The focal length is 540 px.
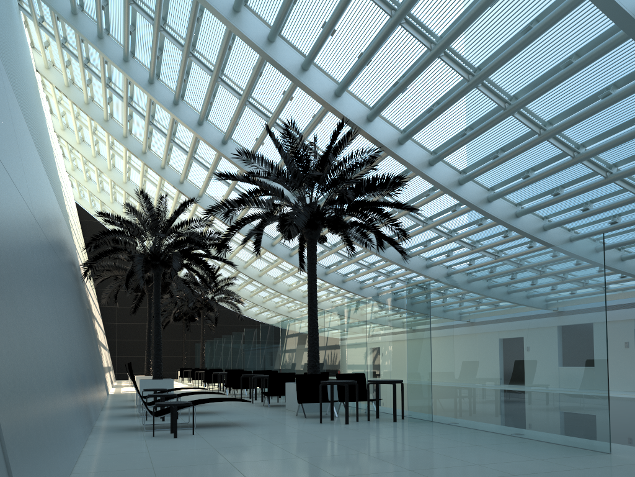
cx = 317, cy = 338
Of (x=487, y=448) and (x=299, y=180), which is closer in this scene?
(x=487, y=448)

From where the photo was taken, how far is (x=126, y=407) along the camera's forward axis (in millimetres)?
14219

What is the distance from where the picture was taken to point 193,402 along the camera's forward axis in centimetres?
977

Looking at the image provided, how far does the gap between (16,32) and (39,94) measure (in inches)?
242

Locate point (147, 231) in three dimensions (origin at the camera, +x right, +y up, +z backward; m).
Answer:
(-5.18, 3.29, -16.51)

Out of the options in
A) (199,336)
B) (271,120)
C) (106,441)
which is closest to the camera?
(106,441)

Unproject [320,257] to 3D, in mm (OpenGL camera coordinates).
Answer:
(149, 3570, -23622)

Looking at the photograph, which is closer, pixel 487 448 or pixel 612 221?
pixel 487 448

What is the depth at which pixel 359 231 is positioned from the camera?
1464 cm

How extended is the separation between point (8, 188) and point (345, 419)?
6.31m

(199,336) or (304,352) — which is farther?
(199,336)

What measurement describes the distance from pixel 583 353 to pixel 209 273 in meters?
12.9

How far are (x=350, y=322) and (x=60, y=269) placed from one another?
6248 mm

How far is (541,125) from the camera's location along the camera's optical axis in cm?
1110

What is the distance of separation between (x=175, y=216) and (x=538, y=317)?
12.4 meters

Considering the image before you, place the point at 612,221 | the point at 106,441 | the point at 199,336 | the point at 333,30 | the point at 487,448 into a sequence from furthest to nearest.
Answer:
the point at 199,336 → the point at 612,221 → the point at 333,30 → the point at 106,441 → the point at 487,448

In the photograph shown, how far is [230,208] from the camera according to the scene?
44.6 feet

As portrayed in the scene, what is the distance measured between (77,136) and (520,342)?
2628 centimetres

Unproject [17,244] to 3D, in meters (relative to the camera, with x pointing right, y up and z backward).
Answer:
(-3.01, 0.95, -5.43)

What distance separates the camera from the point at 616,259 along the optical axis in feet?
51.3

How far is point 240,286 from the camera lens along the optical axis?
3664cm

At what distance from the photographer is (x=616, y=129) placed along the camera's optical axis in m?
10.7

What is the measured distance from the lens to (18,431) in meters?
3.52
